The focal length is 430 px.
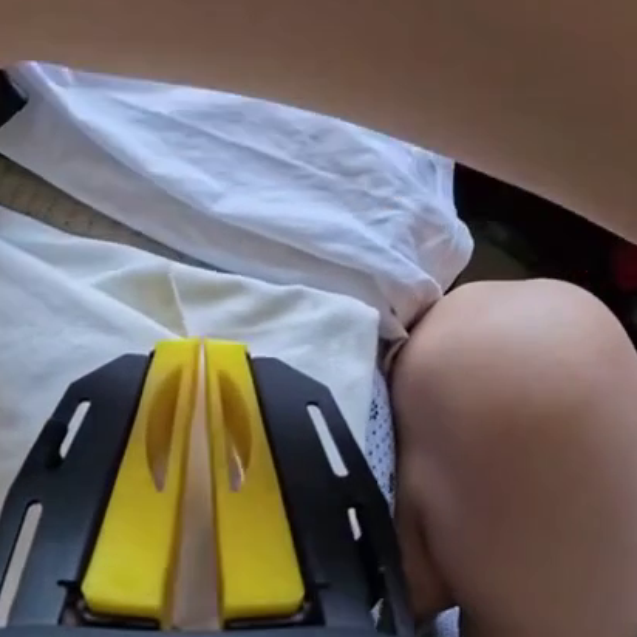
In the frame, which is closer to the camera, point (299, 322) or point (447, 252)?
point (299, 322)

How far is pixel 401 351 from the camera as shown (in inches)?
8.50

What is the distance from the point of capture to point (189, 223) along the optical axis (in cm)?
19.5

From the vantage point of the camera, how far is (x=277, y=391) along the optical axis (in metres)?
0.10

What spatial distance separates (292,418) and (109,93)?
7.90 inches

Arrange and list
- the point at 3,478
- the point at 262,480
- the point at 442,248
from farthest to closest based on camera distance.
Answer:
the point at 442,248
the point at 3,478
the point at 262,480

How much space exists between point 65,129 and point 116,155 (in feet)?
0.10

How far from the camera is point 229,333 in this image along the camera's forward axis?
0.17m

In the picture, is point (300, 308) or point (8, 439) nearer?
point (8, 439)

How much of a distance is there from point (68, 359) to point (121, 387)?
2.56 inches

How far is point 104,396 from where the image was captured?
3.46 inches

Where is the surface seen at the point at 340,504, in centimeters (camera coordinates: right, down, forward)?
(0.5, 3.4, 7.8)

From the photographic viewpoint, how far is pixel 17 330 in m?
0.14

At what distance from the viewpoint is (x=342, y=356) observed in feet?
0.61

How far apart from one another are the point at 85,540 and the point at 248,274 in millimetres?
151

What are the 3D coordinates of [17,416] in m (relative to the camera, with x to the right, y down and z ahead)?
(-0.103, 0.035, 0.123)

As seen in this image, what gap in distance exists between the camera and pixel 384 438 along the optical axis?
19.2 cm

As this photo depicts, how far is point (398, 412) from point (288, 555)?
5.73 inches

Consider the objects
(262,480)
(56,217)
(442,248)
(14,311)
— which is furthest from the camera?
(442,248)

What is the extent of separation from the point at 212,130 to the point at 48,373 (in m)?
0.15

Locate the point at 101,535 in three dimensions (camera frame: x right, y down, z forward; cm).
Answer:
(-3.5, 3.7, 6.1)

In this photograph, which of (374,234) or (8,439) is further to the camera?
(374,234)

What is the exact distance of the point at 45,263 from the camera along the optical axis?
15.0 centimetres
